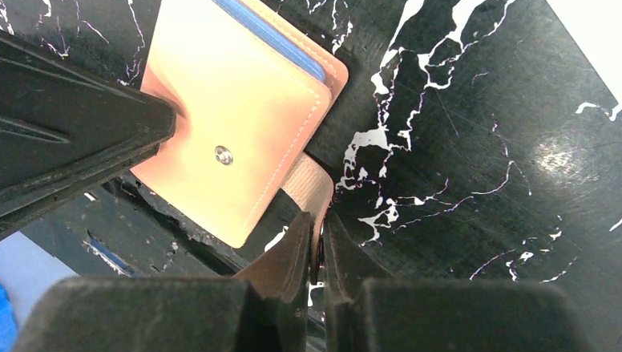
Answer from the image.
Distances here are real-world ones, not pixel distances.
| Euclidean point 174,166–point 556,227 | 155 millimetres |
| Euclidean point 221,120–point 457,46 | 86 millimetres |
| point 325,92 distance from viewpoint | 113 millimetres |
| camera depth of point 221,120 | 132 millimetres |
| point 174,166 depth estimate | 159 millimetres |
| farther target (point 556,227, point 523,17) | Point 556,227 |
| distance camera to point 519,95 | 105 millimetres |
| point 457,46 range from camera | 106 millimetres |
